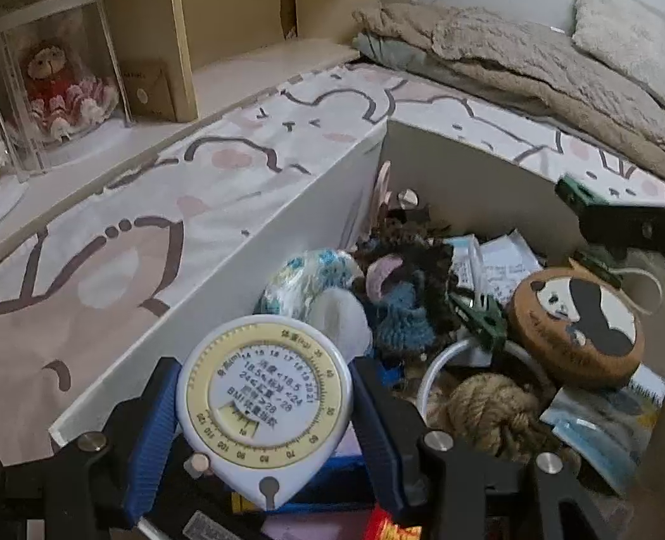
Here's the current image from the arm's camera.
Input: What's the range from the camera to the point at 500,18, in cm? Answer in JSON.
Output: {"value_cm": 73.0}
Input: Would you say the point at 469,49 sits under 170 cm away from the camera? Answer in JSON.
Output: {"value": true}
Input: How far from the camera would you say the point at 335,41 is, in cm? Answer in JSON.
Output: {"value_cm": 94.0}
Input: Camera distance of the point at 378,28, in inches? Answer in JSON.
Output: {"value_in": 31.4}
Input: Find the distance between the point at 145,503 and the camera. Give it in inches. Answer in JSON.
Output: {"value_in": 2.7}
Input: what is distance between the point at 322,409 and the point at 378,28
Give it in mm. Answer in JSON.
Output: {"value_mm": 934}
